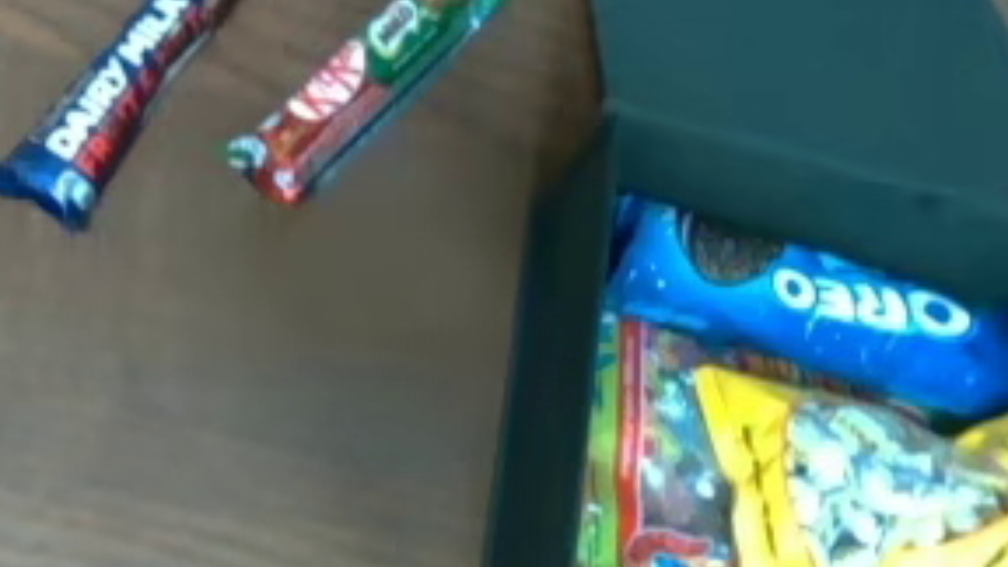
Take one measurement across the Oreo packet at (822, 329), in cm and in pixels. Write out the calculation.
Physical size ≈ 4.2 cm
Opposite edges: (809, 370), (845, 260)
Size in the image = √((845 − 809)² + (370 − 260)²) = 116 px
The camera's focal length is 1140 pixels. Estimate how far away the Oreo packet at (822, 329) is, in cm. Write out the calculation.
Depth = focal length × physical size / size in the image = 1140 × 4.2 / 116 = 41.3 cm
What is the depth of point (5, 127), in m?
0.408
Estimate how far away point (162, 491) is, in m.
0.387
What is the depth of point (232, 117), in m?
0.427
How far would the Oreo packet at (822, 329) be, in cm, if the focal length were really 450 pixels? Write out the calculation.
Depth = focal length × physical size / size in the image = 450 × 4.2 / 116 = 16.3 cm
